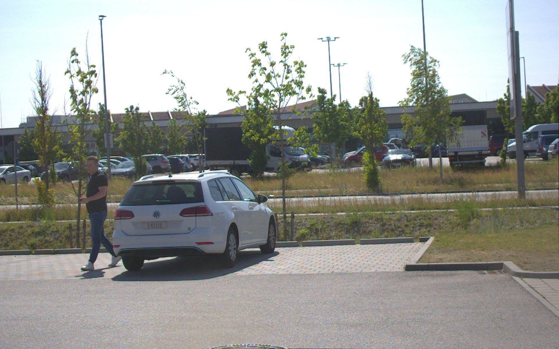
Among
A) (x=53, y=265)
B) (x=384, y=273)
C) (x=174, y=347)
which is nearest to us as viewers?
(x=174, y=347)

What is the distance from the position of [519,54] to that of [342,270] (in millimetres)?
16800

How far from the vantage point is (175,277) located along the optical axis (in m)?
14.0

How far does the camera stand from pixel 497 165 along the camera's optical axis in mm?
57782

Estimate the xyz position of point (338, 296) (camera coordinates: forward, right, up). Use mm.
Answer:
(11156, 682, -1395)

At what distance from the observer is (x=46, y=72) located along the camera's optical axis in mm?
34275

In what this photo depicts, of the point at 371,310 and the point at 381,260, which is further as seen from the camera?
the point at 381,260

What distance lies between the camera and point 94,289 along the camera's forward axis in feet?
42.1

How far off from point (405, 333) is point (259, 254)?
8.99 meters

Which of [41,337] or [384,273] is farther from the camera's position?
[384,273]

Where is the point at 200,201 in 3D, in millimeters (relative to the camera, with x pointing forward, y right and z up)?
(14306, -1105, -436)

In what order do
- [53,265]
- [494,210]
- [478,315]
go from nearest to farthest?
[478,315] < [53,265] < [494,210]

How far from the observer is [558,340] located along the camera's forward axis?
813 centimetres

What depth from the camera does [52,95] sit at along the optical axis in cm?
3425

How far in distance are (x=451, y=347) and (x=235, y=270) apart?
7.08 m

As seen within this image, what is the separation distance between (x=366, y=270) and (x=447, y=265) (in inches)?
44.3

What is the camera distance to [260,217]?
1633 centimetres

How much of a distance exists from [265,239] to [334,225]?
1010 centimetres

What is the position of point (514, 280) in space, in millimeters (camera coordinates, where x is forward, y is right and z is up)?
(12079, 2871, -1316)

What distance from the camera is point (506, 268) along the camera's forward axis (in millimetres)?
13216

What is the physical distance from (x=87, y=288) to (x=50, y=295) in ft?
2.69

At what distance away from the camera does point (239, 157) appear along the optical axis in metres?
63.8

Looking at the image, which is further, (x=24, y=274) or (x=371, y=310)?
(x=24, y=274)
